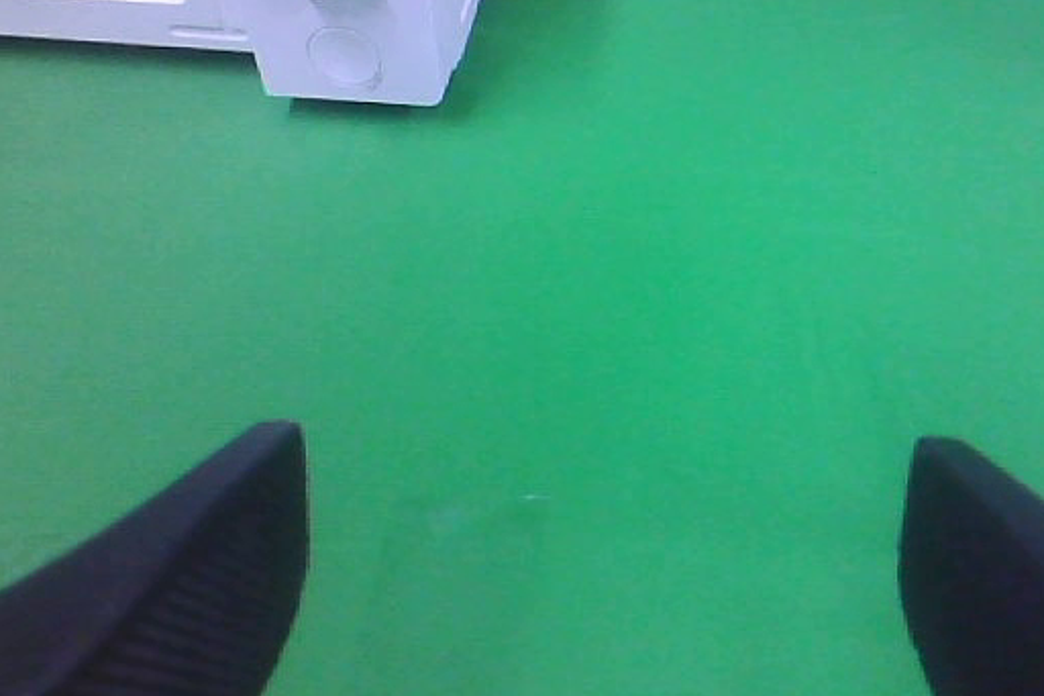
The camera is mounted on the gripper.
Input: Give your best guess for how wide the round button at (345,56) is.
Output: 3.3cm
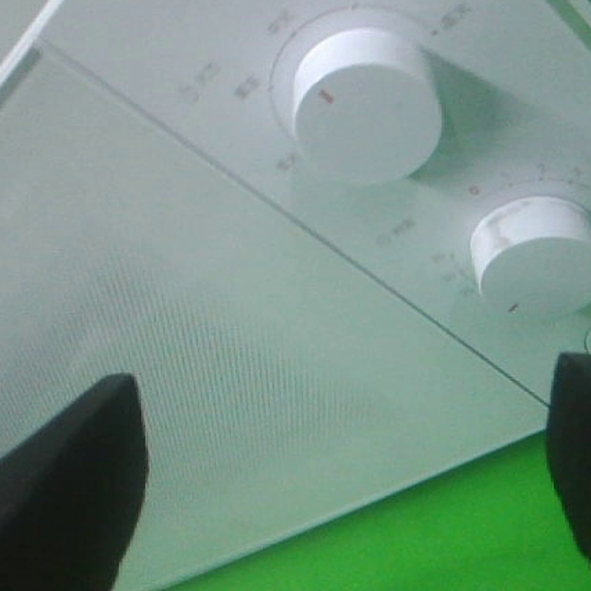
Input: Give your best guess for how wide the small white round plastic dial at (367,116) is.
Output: 3.5cm
